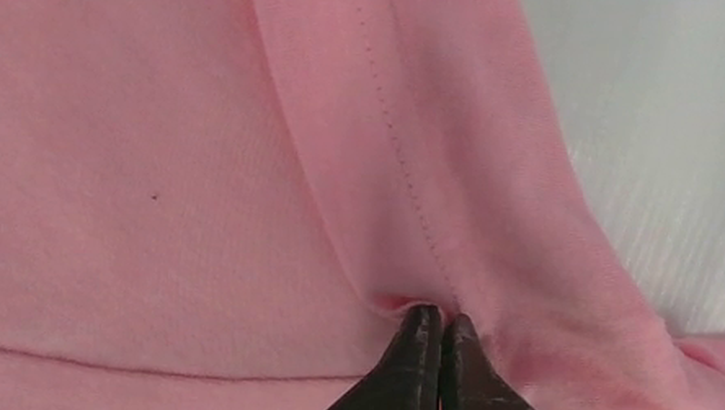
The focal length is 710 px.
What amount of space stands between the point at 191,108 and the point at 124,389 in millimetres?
59

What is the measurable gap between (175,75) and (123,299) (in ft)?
0.147

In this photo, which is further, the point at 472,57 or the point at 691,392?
the point at 691,392

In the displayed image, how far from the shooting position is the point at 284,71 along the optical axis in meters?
0.135

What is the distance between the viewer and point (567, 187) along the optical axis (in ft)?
0.480

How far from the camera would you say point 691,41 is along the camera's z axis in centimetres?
14.5

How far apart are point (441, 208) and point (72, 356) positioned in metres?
0.079

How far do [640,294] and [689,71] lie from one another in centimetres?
5.0

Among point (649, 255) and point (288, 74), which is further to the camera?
point (649, 255)

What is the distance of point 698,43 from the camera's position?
0.145 m

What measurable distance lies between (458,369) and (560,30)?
7.4 cm

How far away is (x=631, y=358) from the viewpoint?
154 mm

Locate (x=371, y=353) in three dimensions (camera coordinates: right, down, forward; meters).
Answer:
(0.002, 0.033, 0.154)

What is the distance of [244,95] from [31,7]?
0.121 feet

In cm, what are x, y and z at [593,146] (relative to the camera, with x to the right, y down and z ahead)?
(5.0, -1.3, 14.8)

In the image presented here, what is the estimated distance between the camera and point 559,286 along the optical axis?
0.490 ft

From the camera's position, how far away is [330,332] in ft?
0.495

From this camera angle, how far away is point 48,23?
0.127 metres

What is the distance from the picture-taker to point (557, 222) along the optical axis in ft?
0.480

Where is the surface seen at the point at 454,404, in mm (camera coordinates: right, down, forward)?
(12, 27, 93)

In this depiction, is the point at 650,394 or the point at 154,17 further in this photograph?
the point at 650,394
